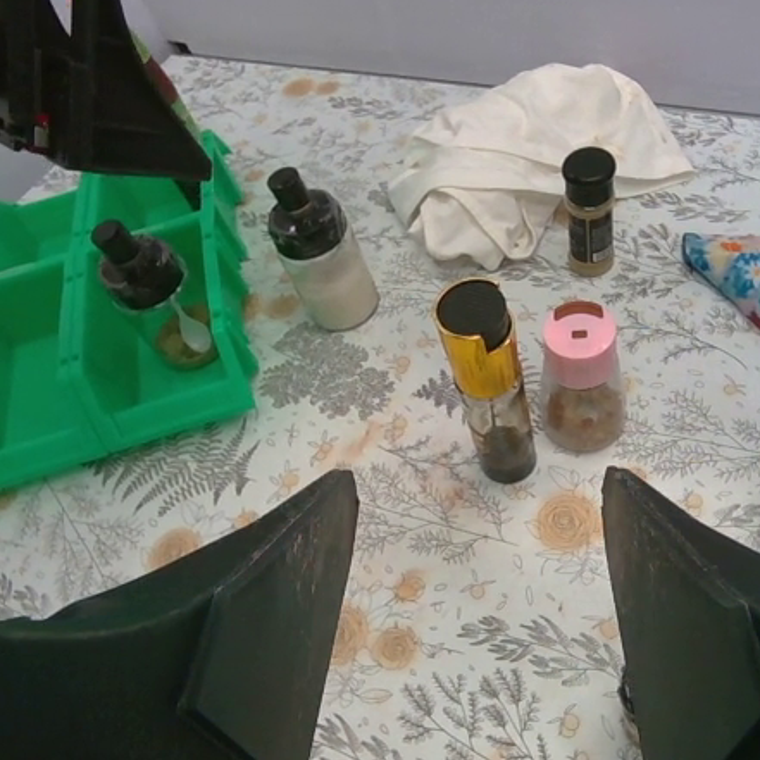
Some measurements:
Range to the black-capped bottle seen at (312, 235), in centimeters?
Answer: About 50.1 cm.
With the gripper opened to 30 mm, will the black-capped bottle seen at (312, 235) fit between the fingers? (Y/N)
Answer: N.
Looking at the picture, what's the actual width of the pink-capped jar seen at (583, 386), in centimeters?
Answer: About 4.9 cm.
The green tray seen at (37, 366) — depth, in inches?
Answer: About 24.3 in.
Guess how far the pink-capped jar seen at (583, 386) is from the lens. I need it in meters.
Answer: About 0.434 m.
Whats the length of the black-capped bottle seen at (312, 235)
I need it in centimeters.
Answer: About 13.7 cm.
